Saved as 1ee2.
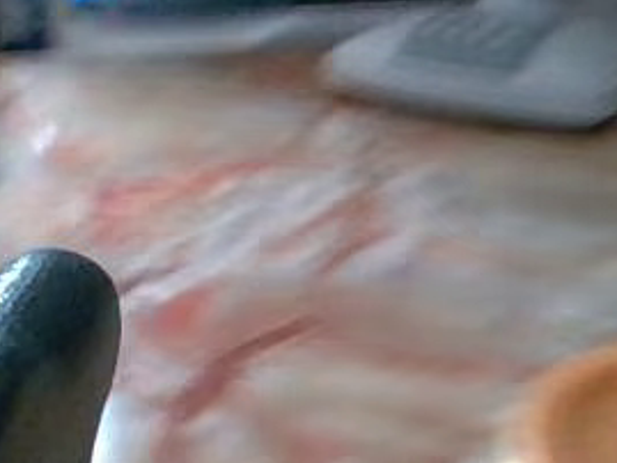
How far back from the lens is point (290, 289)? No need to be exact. 418 mm.
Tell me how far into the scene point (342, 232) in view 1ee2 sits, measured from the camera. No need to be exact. 479 mm.
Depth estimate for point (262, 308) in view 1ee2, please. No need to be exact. 402 mm.
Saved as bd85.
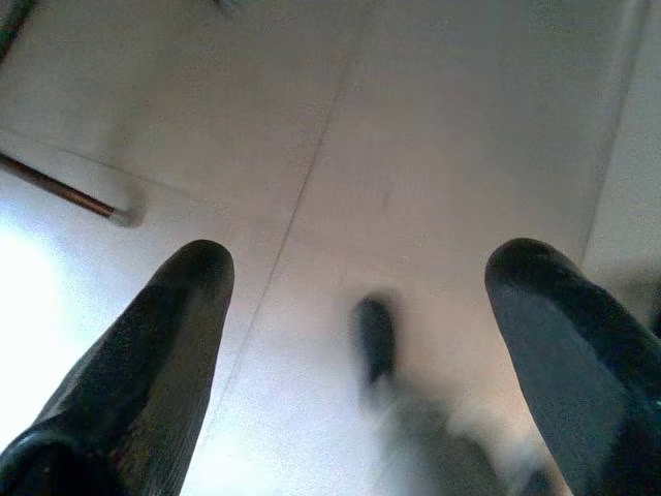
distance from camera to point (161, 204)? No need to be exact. 643 mm.
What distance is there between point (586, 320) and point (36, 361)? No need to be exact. 773 mm.
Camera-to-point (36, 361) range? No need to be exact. 638 mm.
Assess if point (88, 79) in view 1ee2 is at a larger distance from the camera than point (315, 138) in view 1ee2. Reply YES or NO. YES.
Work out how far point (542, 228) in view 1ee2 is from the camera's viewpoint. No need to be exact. 488 mm.
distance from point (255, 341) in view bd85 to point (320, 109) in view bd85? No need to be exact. 374 mm.
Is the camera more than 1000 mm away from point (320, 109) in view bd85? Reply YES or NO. NO.
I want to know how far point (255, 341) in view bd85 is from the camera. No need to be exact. 641 mm.
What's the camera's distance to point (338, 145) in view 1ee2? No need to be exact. 610 mm.
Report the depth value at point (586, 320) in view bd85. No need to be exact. 68 mm.
